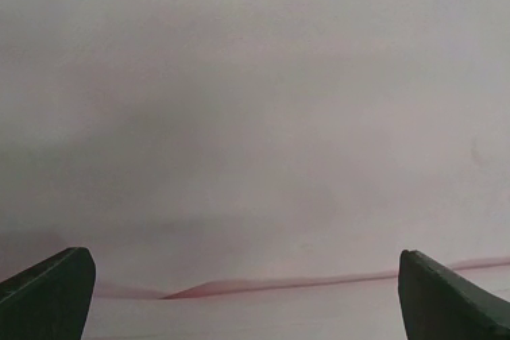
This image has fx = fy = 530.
Q: How far ahead of your fingertips is the pink cloth at pixel (235, 95), counting only the way the gripper faces in cm?
A: 7.0
Q: Give the horizontal offset in the image from the fingertips to the pink cloth at pixel (235, 95). (in cm) Positive means left.
A: 0.5
